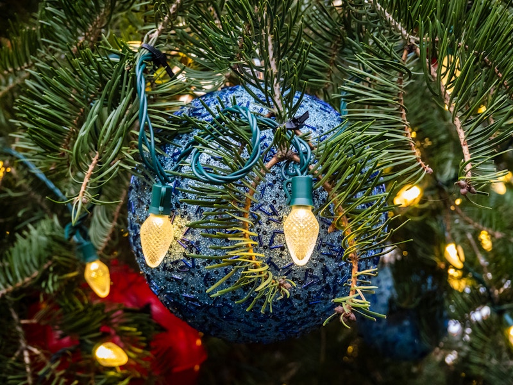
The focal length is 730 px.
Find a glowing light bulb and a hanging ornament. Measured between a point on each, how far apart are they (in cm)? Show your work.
Glowing light bulb: pixel (157, 226), depth ≈ 42.1 cm
Hanging ornament: pixel (263, 236), depth ≈ 42.6 cm
Difference across the image ≈ 6.1 cm
Depth difference = 42.6 − 42.1 = 0.5 cm
Total distance = √(difference across the image² + depth difference²) = √(6.1² + 0.5²) = 6.1 cm
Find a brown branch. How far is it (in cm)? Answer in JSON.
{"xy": [456, 119], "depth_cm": 43.6}
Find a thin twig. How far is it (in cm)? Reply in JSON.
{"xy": [404, 117], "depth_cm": 46.1}
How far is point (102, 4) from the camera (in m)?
0.539
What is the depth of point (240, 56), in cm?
45.6
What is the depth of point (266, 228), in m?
0.426
